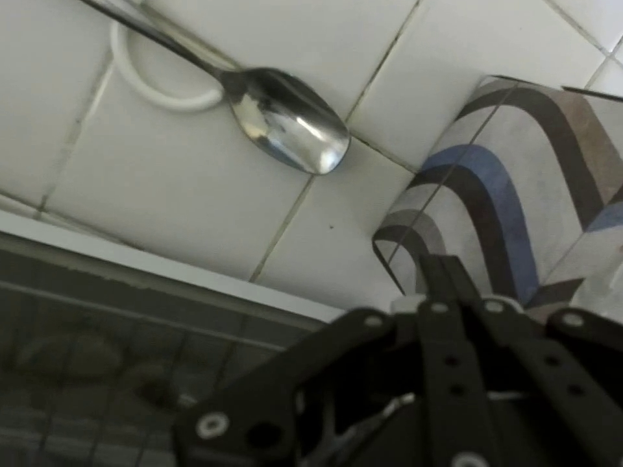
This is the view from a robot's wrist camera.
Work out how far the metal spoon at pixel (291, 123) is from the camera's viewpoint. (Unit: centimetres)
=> 22 cm
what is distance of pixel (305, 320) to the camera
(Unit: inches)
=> 10 in
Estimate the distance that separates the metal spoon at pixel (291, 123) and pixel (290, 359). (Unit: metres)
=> 0.14 m
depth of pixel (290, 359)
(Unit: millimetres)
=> 105 mm
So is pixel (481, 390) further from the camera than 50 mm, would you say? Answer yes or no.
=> yes
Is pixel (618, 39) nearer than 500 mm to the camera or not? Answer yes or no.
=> yes
